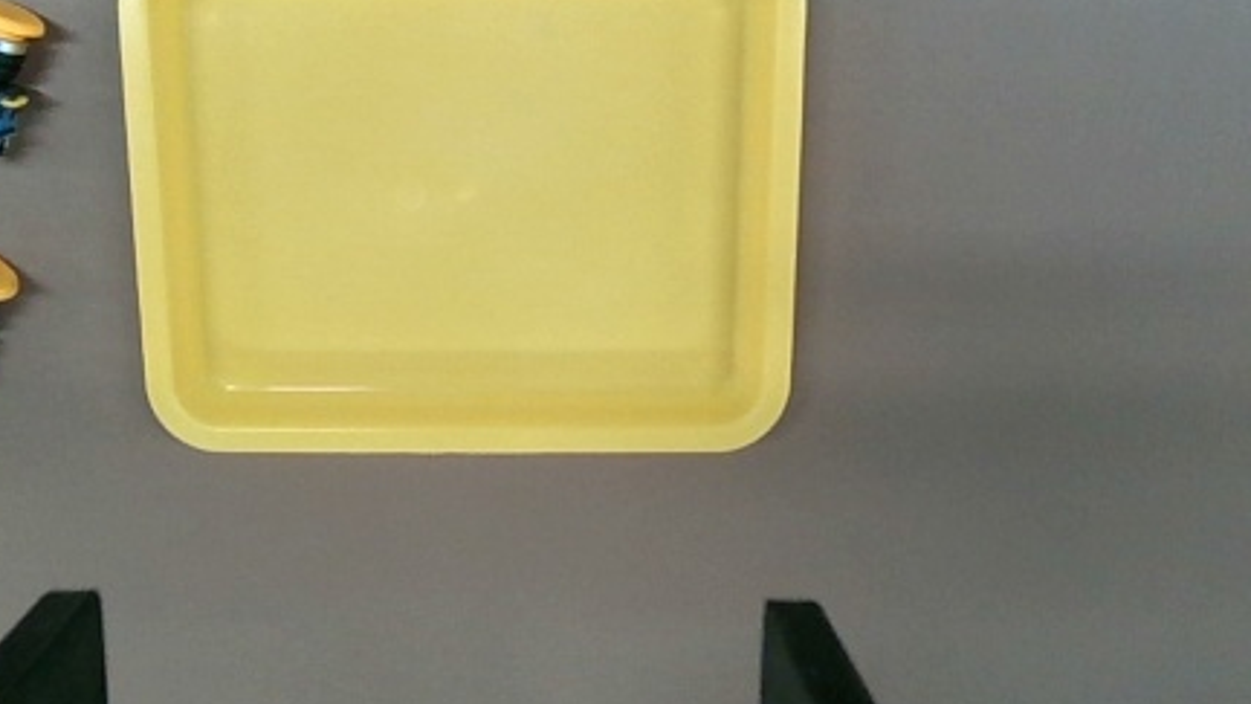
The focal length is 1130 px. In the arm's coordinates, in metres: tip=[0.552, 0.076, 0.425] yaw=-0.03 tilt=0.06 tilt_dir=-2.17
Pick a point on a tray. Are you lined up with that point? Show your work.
Tray: pixel (464, 181)
Where the gripper would land: (516, 195)
Offset right in the picture ~ -0.027 m
Offset up in the picture ~ 0.008 m
Picture right, in the arm's axes = (cos(yaw), sin(yaw)) = (cos(-0.03), sin(-0.03)) = (1.000, -0.030)
Picture up, in the arm's axes = (-sin(yaw), cos(yaw)) = (0.030, 1.000)
Move = offset right * picture right + offset up * picture up = -0.027 * (1.000, -0.030) + 0.008 * (0.030, 1.000) = (-0.027, 0.009) m
New position = tip + move = (0.552, 0.076) + (-0.027, 0.009) = (0.525, 0.085) m
Distance to move = sqrt((-0.027)**2 + 0.009**2) = 0.028 m
Lined up (within 0.02 m)? 0.028 >= 0.02, so no
